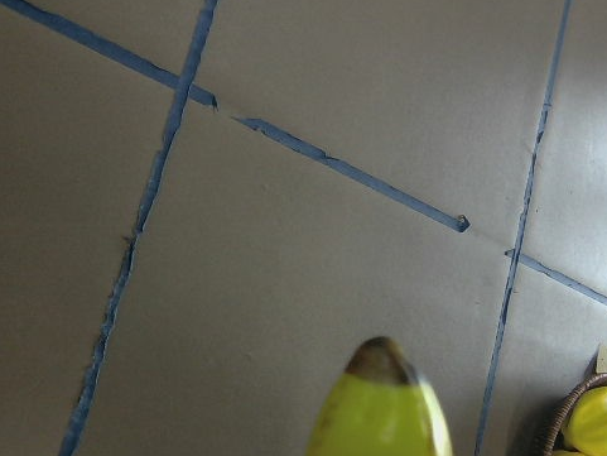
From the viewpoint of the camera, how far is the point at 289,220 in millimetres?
447

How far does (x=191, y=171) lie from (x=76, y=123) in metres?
0.078

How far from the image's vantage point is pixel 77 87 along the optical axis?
359mm

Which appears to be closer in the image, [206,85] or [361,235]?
[206,85]

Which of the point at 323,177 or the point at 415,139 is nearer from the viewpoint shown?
the point at 323,177

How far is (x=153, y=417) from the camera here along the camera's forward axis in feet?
1.258

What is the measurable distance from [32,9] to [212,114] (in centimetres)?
12.3

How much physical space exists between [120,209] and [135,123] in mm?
56

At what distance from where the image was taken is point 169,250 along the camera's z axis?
39.1cm

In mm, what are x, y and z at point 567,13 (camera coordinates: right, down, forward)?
(304, -247, 674)

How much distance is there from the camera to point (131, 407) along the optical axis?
1.231ft

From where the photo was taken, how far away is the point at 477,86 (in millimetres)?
579

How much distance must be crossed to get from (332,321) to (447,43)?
11.21 inches

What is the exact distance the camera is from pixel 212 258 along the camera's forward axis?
410 mm

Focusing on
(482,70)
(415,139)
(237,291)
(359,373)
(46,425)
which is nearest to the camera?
(359,373)

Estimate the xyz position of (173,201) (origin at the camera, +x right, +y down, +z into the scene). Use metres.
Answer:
(-0.086, -0.017, 0.394)

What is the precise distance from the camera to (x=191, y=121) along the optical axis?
40.2cm

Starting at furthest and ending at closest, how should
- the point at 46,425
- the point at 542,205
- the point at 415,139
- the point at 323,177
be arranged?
the point at 542,205
the point at 415,139
the point at 323,177
the point at 46,425

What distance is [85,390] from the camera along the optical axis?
35.9 cm

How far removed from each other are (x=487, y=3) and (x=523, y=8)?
6.0cm

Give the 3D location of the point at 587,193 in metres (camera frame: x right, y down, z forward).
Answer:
(0.342, -0.041, 0.699)

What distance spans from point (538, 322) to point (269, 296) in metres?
0.351
